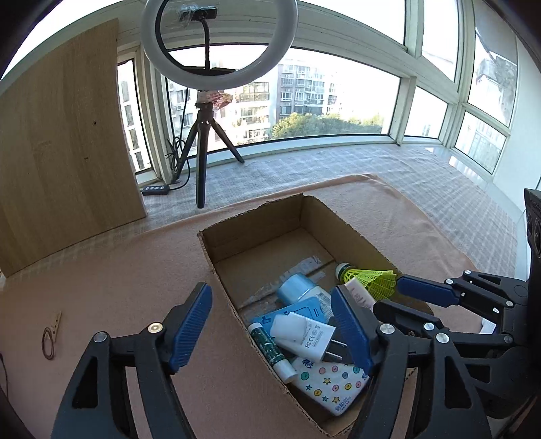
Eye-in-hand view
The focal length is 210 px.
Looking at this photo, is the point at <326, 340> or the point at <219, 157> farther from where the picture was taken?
point at <219, 157>
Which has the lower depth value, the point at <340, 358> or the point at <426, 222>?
point at <340, 358>
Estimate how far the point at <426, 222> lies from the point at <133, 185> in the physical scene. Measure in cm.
59.4
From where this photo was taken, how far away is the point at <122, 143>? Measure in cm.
26.8
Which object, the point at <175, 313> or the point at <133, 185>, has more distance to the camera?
point at <133, 185>
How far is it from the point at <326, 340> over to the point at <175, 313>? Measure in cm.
12.9
